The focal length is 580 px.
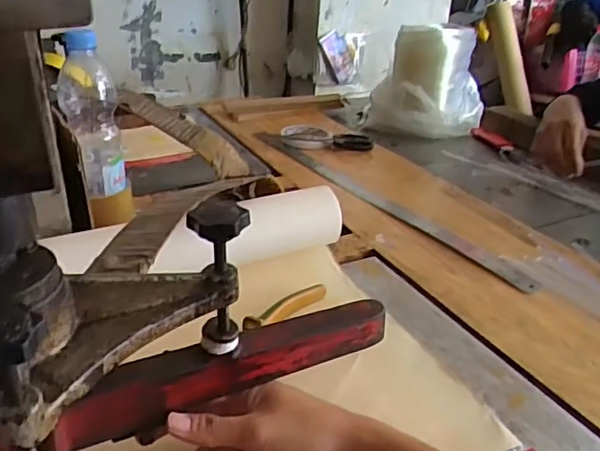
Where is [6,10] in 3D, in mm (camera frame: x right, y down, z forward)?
(-114, -83, 225)

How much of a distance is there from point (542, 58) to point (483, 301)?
1.72 metres

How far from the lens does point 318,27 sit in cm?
166.7

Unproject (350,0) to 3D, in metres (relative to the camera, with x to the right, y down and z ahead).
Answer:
(0.147, -0.657, 1.695)

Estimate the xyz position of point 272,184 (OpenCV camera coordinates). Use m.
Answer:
(-0.031, -0.047, 0.665)

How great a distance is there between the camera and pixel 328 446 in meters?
0.37

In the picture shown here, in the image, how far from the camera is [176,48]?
5.655ft

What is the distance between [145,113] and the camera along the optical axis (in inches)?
31.28

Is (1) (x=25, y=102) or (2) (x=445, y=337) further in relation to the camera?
(2) (x=445, y=337)

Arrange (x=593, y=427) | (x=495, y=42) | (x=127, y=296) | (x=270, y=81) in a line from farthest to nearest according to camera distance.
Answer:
(x=495, y=42) → (x=270, y=81) → (x=593, y=427) → (x=127, y=296)

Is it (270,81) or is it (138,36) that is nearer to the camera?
(138,36)

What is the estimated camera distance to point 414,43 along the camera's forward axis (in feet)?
3.72

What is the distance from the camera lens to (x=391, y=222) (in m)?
0.78

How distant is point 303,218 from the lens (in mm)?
644

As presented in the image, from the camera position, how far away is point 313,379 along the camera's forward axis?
497mm

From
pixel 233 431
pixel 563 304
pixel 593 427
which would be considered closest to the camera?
pixel 233 431

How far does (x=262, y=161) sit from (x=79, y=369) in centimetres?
70.0

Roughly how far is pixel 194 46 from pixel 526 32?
1211mm

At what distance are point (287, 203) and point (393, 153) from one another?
426 millimetres

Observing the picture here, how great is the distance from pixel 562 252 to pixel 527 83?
1489mm

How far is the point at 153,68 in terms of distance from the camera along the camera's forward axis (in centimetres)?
170.5

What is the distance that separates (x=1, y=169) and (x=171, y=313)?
0.413 feet
